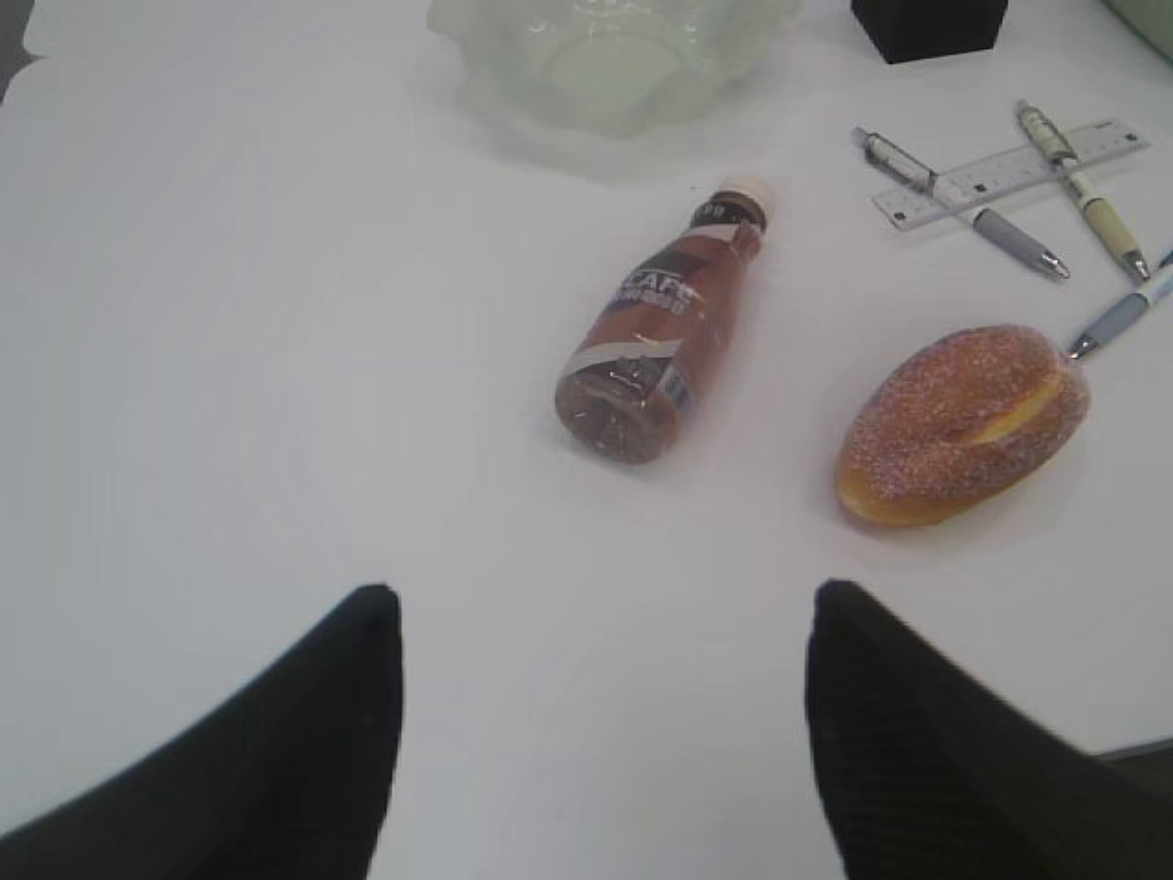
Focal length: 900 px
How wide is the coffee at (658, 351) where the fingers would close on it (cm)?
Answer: 5.7 centimeters
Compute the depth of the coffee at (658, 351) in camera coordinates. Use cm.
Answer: 37.6 centimeters
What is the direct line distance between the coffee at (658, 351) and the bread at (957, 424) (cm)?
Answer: 12.0 centimeters
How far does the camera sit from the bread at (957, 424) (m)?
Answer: 0.349 meters
